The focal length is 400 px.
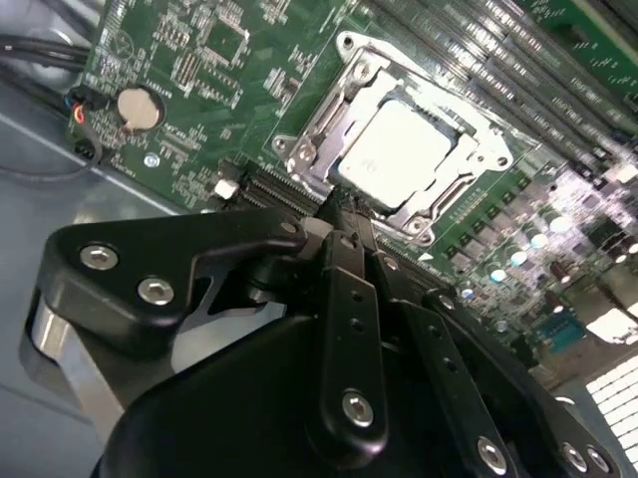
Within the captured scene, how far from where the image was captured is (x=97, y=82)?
18.7cm

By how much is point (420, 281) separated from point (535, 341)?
0.09 metres

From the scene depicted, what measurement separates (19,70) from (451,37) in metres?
0.21

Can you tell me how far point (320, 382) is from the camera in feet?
0.21

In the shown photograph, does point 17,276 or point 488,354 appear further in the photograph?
point 17,276

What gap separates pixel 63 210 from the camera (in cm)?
17.5

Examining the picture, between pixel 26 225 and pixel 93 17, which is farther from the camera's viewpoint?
pixel 93 17

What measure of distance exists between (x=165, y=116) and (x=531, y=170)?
18.3 centimetres

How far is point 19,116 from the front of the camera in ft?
0.65

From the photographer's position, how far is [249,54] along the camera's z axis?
0.578 ft

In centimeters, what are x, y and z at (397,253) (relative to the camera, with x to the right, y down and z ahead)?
(4.5, 0.9, 22.5)

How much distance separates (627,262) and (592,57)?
12.2cm

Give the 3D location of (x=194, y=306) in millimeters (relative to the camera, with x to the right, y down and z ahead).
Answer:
(-28, 16, 92)

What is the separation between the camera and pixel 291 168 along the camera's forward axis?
0.654 feet

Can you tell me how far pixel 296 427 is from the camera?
0.205 feet

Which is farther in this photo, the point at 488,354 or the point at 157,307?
the point at 488,354

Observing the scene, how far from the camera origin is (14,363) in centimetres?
11.8

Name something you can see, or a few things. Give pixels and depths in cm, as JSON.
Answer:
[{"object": "cpu cover", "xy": [470, 129], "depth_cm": 18.5}]
